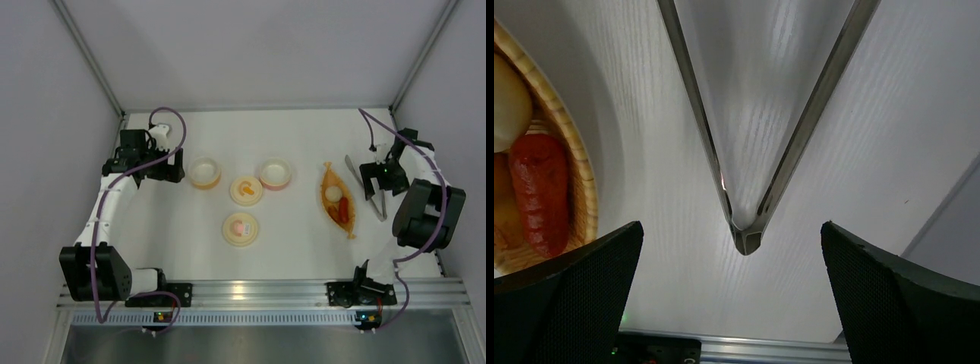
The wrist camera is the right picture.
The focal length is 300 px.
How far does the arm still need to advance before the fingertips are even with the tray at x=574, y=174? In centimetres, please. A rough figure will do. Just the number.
4
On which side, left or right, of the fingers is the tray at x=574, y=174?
left
